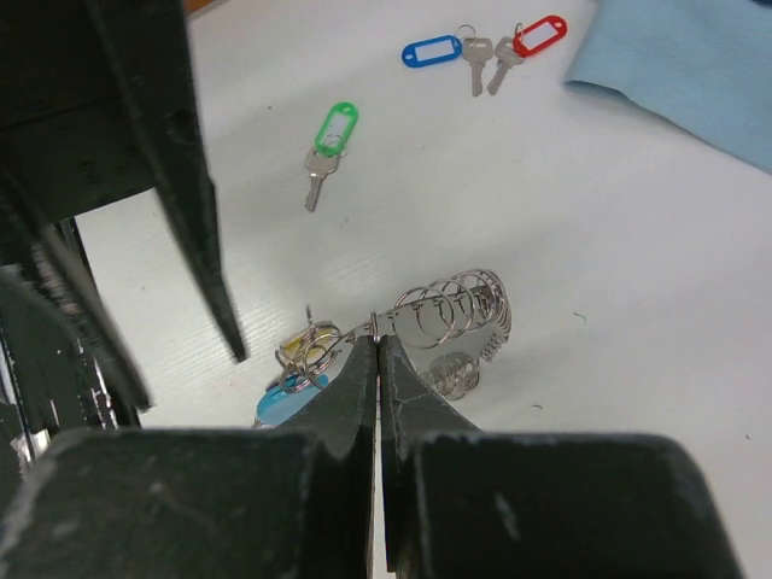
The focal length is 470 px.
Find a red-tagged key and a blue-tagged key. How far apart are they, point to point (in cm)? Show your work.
Red-tagged key: pixel (550, 29), depth ≈ 37.0 cm
Blue-tagged key: pixel (440, 48), depth ≈ 37.4 cm
Gap across the image ≈ 8.8 cm
Depth gap = 37.4 - 37.0 = 0.4 cm
Straight-line distance = √(gap across the image² + depth gap²) = √(8.8² + 0.4²) = 8.8 cm
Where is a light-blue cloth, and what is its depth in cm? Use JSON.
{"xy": [690, 60], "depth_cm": 32.5}
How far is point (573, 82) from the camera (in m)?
0.359
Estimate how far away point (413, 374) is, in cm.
10.9
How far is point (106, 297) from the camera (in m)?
0.345
